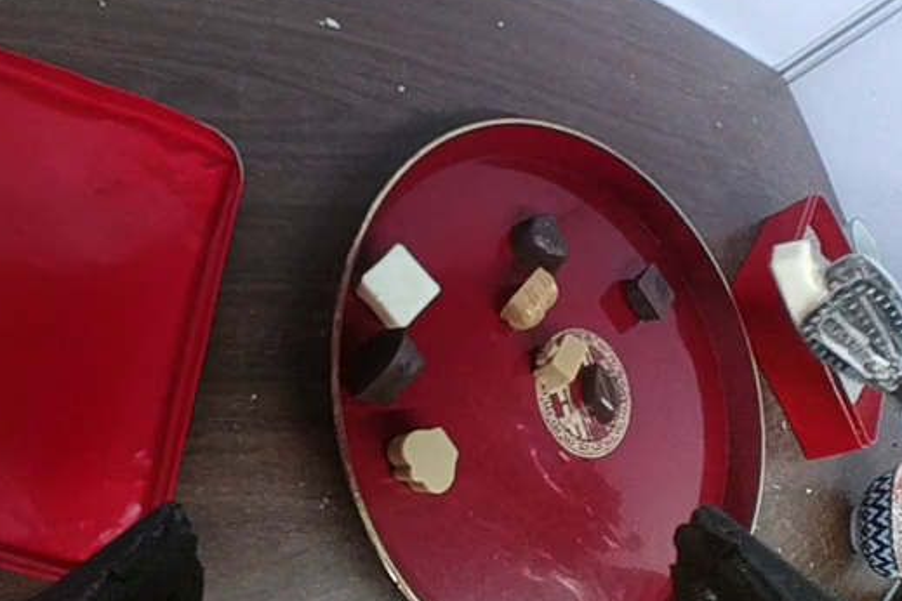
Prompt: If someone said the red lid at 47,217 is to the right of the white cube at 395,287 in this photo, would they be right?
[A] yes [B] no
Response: B

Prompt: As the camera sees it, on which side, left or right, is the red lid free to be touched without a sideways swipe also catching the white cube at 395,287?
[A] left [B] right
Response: A

